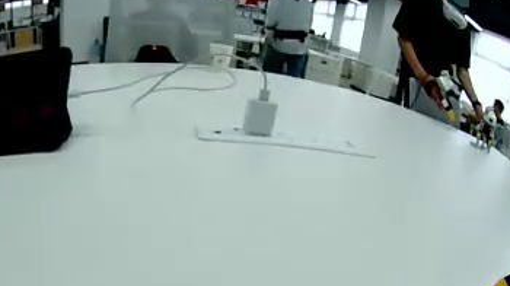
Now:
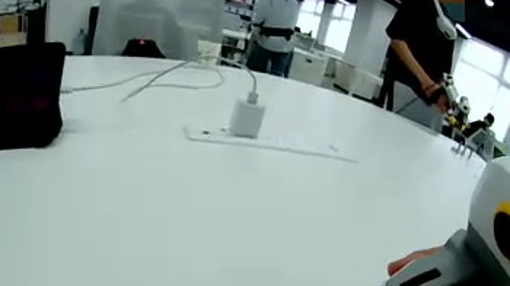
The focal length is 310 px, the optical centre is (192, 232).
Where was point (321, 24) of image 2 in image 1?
[334, 25]
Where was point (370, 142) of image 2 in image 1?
[387, 138]
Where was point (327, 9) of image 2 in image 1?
[339, 10]
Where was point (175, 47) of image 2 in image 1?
[188, 53]
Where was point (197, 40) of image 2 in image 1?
[209, 44]
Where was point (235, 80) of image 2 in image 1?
[246, 81]
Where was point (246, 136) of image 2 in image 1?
[259, 134]
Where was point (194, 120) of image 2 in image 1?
[205, 120]
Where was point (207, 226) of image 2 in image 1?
[217, 224]
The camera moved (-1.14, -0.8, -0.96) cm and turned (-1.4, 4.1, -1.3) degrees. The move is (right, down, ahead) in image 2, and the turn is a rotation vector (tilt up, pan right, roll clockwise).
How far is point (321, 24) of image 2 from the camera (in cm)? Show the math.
Match in image 1: (334, 25)
Lens distortion: too large to triangulate
Estimated depth ≈ 497.4 cm
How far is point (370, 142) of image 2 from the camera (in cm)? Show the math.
Match in image 1: (387, 138)
Lens distortion: too large to triangulate
Estimated depth ≈ 62.2 cm
